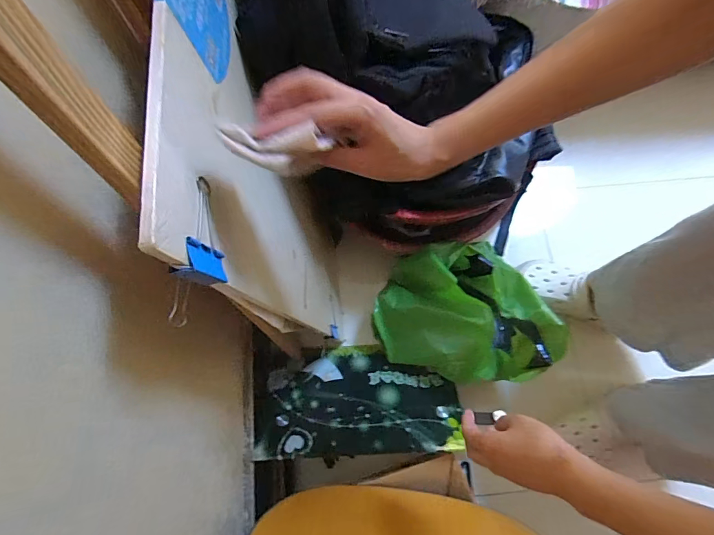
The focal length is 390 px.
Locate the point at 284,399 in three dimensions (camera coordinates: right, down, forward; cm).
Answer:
(-13.1, 23.9, 70.6)

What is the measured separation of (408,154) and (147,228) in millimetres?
196

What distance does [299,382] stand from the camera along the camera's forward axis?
2.405ft

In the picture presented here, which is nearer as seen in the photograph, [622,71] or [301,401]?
[622,71]

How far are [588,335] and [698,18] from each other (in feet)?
2.510

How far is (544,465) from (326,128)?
336 mm

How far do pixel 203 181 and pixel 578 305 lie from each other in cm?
72.1

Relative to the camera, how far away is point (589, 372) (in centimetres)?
89.6

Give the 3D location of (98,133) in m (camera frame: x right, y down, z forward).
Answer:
(-0.154, -0.080, 0.233)

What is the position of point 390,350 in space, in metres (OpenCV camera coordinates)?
(0.064, 0.157, 0.741)

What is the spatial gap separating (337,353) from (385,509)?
11.14 inches

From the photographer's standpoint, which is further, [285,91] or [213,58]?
[213,58]

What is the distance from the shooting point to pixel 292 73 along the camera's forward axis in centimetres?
29.9

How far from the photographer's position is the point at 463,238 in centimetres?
76.3

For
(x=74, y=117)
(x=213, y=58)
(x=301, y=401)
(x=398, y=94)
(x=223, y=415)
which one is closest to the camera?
(x=74, y=117)

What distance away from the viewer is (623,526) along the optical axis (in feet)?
0.919

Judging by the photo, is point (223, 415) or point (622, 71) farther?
point (223, 415)

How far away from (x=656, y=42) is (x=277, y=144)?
260 millimetres

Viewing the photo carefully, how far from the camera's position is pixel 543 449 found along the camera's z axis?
342 millimetres

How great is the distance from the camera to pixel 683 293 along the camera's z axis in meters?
0.550

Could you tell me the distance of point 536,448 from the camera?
34.8 centimetres

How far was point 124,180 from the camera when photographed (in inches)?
10.32

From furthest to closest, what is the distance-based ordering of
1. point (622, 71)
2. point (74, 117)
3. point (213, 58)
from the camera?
point (213, 58)
point (622, 71)
point (74, 117)
